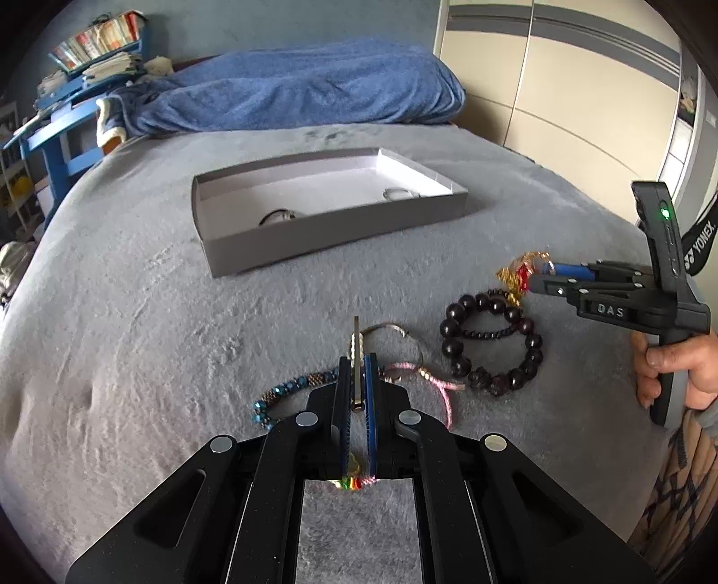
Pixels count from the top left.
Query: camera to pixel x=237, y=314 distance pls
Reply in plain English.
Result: Pixel x=237, y=314 appears at a camera distance of 0.183 meters.
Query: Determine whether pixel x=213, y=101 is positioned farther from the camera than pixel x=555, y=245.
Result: Yes
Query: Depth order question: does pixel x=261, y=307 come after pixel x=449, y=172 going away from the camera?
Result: No
